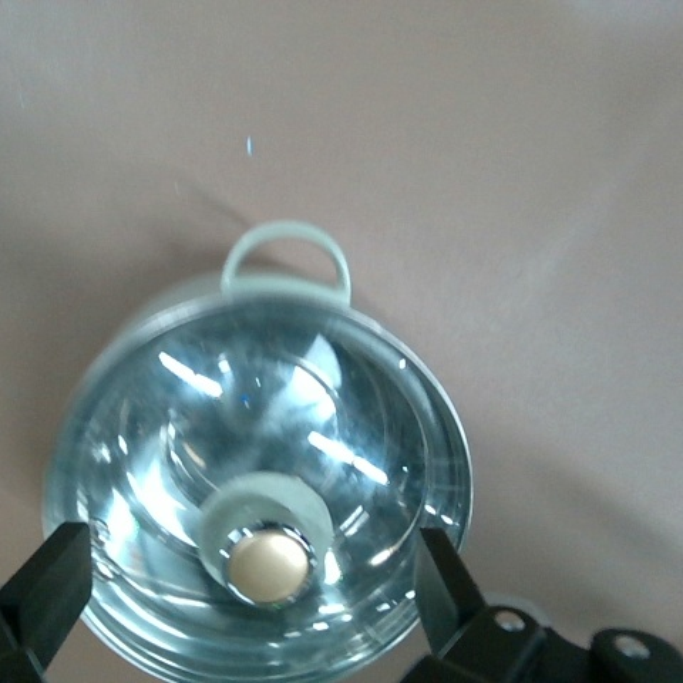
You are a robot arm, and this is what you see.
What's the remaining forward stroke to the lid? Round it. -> roughly 26 cm
